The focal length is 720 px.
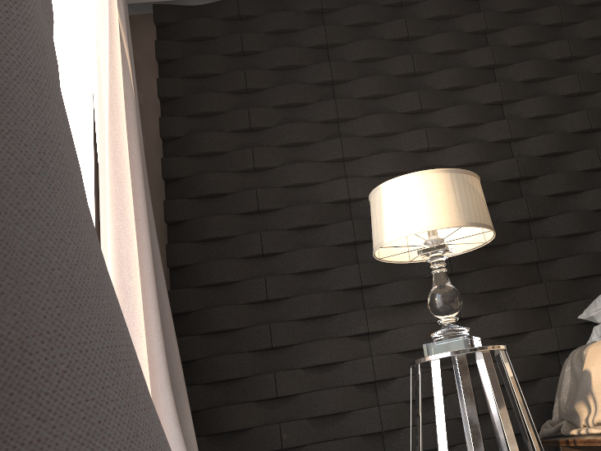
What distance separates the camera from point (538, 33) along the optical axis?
3429 mm

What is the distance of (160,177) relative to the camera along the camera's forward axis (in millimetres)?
3400

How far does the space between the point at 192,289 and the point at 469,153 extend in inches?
53.5

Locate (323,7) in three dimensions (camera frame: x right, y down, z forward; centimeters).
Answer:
(11, -107, 352)

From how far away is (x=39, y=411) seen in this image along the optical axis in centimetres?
37

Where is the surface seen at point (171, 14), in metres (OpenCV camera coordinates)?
(-0.61, -1.01, 3.56)

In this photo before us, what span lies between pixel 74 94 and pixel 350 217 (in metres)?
1.74

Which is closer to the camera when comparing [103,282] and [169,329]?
[103,282]

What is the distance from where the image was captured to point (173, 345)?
281 cm

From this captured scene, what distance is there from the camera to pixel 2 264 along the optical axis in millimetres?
385

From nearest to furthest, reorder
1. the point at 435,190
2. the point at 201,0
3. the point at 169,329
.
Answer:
the point at 435,190 < the point at 169,329 < the point at 201,0

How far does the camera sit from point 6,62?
421mm

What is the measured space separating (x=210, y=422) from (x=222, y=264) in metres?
0.64

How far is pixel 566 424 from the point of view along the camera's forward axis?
2.71 metres

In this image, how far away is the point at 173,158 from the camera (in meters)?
3.34

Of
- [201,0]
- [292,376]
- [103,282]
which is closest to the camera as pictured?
[103,282]

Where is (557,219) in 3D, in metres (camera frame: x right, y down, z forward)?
(1.16, -0.02, 3.16)

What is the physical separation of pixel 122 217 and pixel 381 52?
5.24 feet

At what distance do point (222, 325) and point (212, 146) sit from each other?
0.80 meters

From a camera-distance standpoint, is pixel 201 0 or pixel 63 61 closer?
pixel 63 61

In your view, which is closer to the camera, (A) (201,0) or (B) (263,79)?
(B) (263,79)

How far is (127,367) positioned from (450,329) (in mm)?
2205

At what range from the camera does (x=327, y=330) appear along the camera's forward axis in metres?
3.11
